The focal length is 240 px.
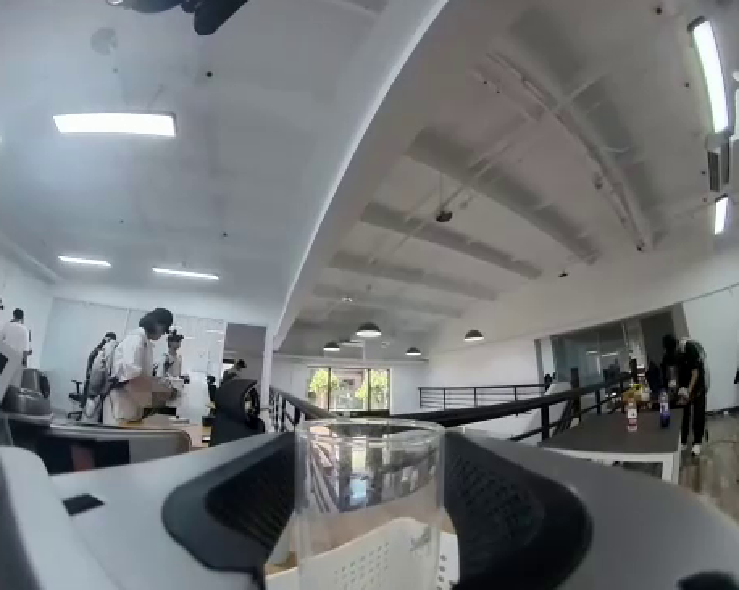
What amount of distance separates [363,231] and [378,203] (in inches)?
28.80

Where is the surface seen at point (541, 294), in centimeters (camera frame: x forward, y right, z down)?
(571.8, 454.7, -8.7)

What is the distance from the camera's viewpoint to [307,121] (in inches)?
92.65

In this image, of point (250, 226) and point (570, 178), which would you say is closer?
point (570, 178)

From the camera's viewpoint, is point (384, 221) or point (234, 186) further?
point (384, 221)

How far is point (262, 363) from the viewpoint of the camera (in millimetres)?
5116

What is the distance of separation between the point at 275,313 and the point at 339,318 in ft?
7.897

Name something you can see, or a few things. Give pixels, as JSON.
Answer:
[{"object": "clear cup", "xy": [367, 553]}]

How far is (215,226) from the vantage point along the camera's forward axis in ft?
13.134

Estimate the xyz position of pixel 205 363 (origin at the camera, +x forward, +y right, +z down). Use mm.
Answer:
(4499, -3501, 1413)

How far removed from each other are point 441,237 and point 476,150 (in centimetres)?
200.9

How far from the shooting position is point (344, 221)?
1.573 m

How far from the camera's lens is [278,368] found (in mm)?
6645

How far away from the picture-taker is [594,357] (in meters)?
4.573

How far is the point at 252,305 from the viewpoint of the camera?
17.088ft

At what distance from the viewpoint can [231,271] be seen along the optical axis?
5103 mm

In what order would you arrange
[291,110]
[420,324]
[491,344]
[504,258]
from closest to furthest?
[291,110] < [504,258] < [491,344] < [420,324]

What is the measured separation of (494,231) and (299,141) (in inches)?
145.67
